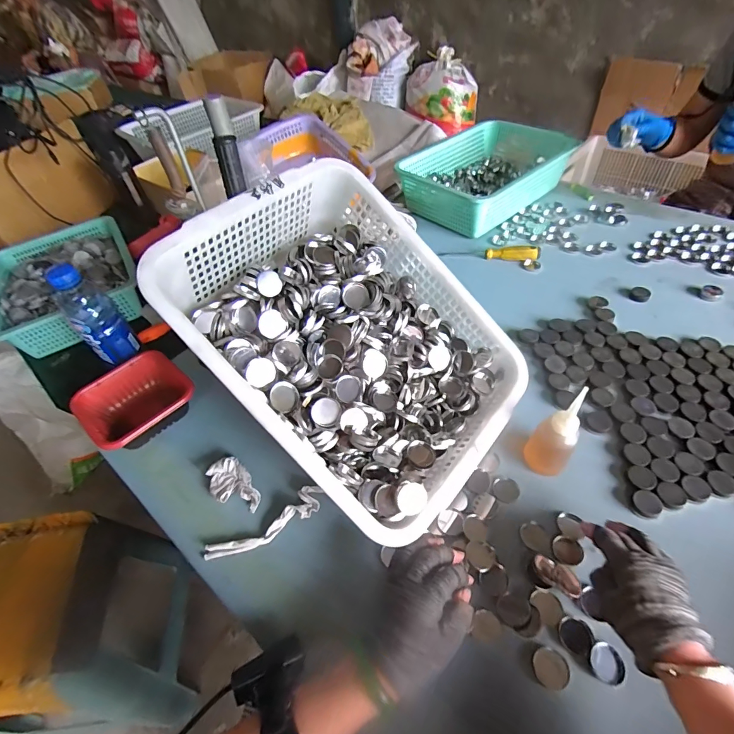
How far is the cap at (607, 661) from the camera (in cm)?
40.1
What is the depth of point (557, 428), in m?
0.484
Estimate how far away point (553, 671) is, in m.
0.397
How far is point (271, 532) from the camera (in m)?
0.511
